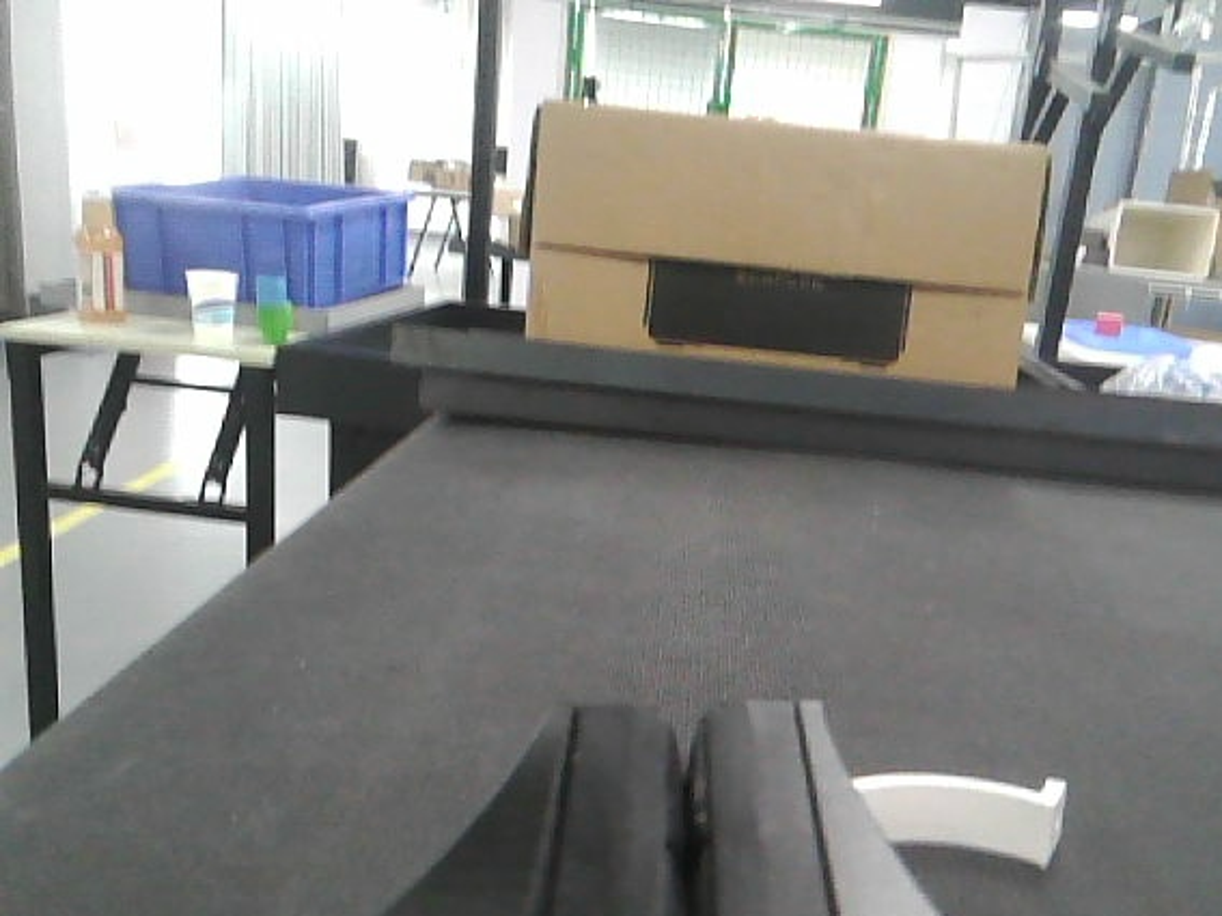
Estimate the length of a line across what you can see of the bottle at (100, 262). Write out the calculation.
Real size ≈ 18.3 cm
Edges: (100, 195), (100, 320)
Apparent size = 320 - 195 = 125 px
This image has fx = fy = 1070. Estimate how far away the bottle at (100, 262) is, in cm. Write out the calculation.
Depth = focal length * real size / apparent size = 1070 * 18.3 / 125 = 156.6 cm
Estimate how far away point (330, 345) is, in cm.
146.7
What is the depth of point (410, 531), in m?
0.708
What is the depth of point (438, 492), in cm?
79.8
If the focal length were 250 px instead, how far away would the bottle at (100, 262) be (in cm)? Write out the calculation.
Depth = focal length * real size / apparent size = 250 * 18.3 / 125 = 36.6 cm
